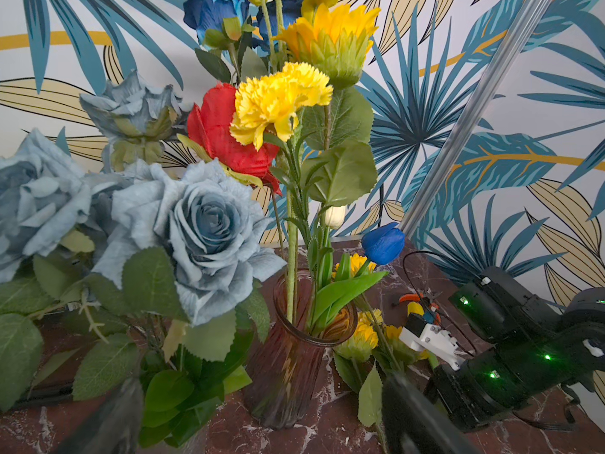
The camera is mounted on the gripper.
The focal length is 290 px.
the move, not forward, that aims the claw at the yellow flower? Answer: Approximately 1.0 centimetres to the right and 7.1 centimetres up.
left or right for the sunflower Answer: That's right.
